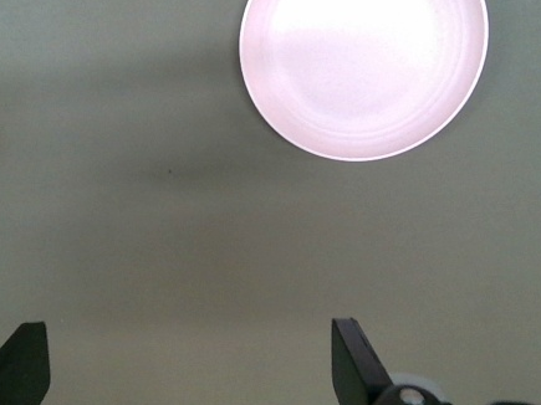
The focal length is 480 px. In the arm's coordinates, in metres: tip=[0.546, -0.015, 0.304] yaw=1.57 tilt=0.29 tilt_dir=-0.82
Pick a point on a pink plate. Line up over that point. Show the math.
Pink plate: at (363, 27)
Going straight down, the gripper lands at: (272, 124)
Offset right in the picture ≈ 0.074 m
Offset up in the picture ≈ 0.083 m
Picture right, in the arm's axes = (cos(yaw), sin(yaw)) = (cos(1.57), sin(1.57)) = (0.001, 1.000)
Picture up, in the arm's axes = (-sin(yaw), cos(yaw)) = (-1.000, 0.001)
Move = offset right × picture right + offset up × picture up = 0.074 × (0.001, 1.000) + 0.083 × (-1.000, 0.001) = (-0.083, 0.074) m
Goal = tip + move = (0.546, -0.015) + (-0.083, 0.074) = (0.463, 0.059) m
Length of the move = √((-0.083)² + 0.074²) = 0.111 m
Lined up already (within 0.02 m)? 0.111 ≥ 0.02, so no
